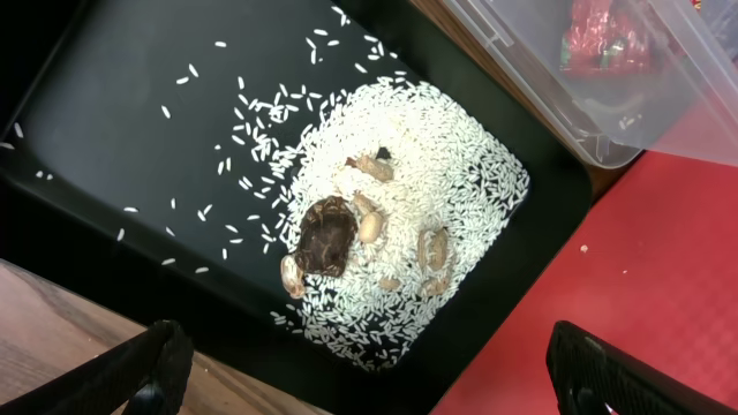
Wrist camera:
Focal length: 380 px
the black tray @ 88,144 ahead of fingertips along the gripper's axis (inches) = 4
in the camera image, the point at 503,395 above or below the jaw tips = below
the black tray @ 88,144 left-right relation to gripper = left
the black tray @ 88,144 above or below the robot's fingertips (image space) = above
